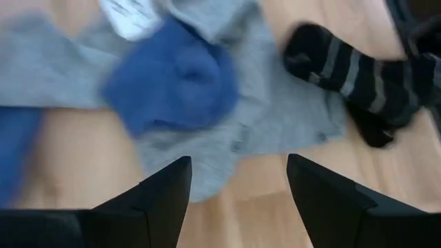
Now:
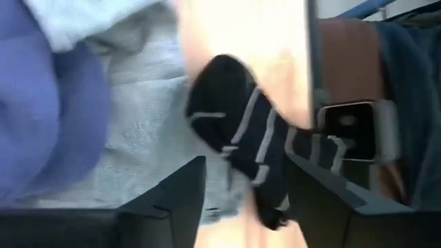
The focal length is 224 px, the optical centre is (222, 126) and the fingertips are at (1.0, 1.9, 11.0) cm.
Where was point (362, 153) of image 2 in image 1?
out of view
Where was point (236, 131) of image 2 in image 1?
[323, 68]
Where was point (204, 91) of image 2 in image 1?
[291, 47]
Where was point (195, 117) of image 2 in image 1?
[287, 63]
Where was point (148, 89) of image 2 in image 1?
[255, 58]
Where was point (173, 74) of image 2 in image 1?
[267, 45]
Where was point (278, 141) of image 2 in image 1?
[365, 72]
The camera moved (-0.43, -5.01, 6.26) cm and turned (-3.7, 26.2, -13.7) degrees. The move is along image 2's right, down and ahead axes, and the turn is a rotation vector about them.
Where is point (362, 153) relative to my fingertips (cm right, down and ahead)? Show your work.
In image 1: out of view, so can't triangulate
Depth by eye: about 15.9 cm
Right of the camera: about 10.1 cm
Down from the camera: about 2.0 cm
Offset = (right, down, depth) - fingertips = (10.1, 2.0, 15.9) - (1.0, 1.9, 11.0) = (9.1, 0.1, 4.9) cm
Between the fingers? no
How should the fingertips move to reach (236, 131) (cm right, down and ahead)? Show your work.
In image 1: (323, 68)
Lens distortion: small
Without the rotation = (323, 68) rotated by (3.7, -26.2, 13.7) degrees = (227, 71)
Shift in y = 71 - 131 = -60 px
Pixels from centre = 71 - 126 = -55 px
Depth = (focal length * move down - pixels from centre * move ahead) / shift = (224 * (-5.01) - (-55) * 6.26) / (-60) = (-1122.24 - (-344.3)) / (-60) = -777.94 / (-60) = 13.0 cm
Right of the camera = (x - centre x) * depth / focal length = (236 - 222) * 13.0 / 224 = 0.8 cm
Down from the camera = (y - centre y) * depth / focal length = (131 - 126) * 13.0 / 224 = 0.3 cm
Offset = (right, down, depth) - fingertips = (0.8, 0.3, 13.0) - (1.0, 1.9, 11.0) = (-0.2, -1.6, 2.0) cm
Between the fingers? no
